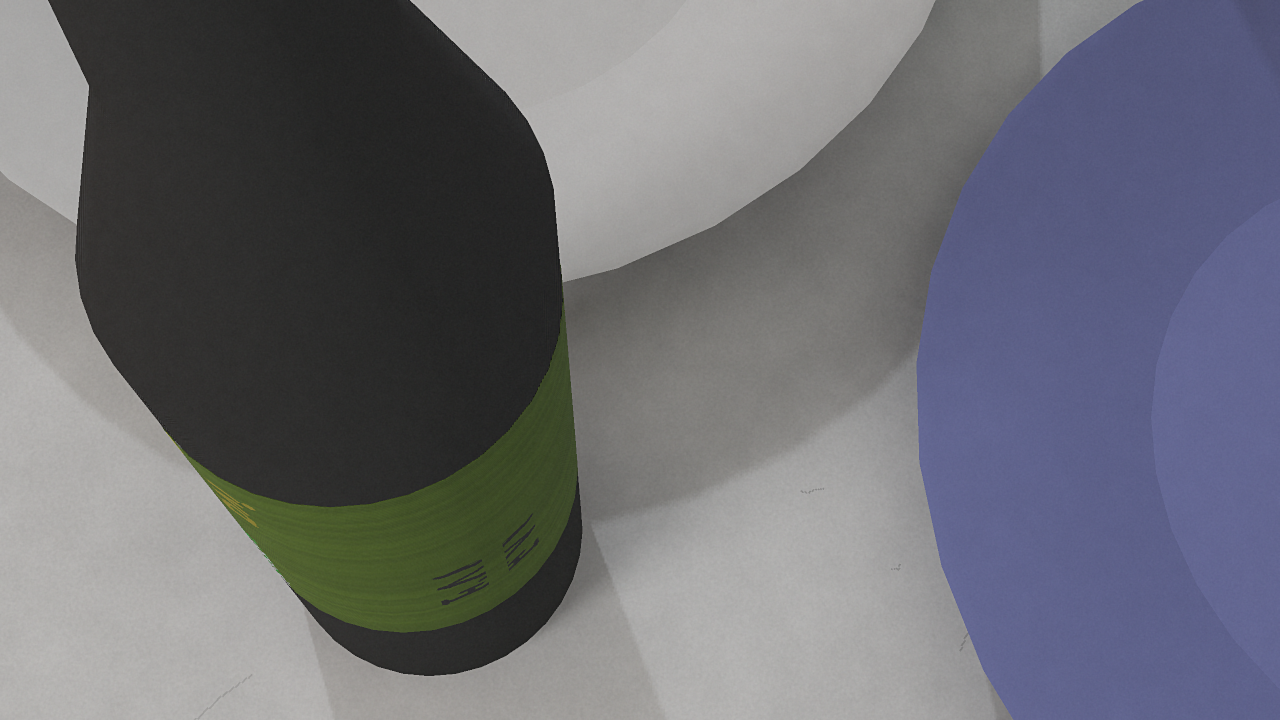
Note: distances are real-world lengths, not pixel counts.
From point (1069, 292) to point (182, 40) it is twenty-four centimetres.
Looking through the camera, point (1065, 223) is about thirty-four centimetres away.
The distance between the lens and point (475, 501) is twenty-three centimetres.
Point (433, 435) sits twenty centimetres from the camera.
